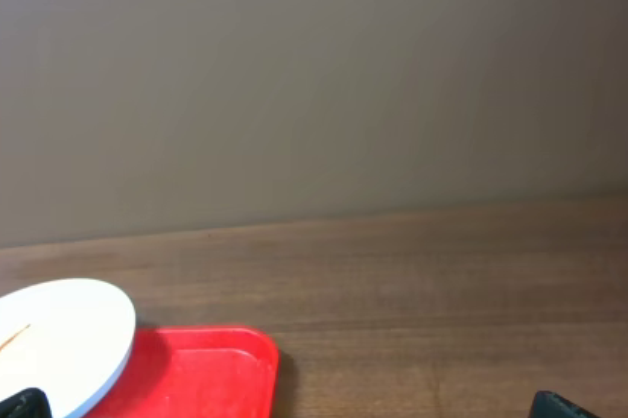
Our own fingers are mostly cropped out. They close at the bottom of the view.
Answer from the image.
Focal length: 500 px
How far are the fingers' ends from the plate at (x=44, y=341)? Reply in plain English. Around 40.1 centimeters, I'd say.
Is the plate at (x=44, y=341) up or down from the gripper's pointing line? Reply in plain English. You'd move down.
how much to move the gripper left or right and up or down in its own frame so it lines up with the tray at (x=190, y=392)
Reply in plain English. Go 7.5 centimeters to the left and 19.0 centimeters down.
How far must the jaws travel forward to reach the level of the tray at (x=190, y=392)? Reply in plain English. It's 21.2 centimeters.
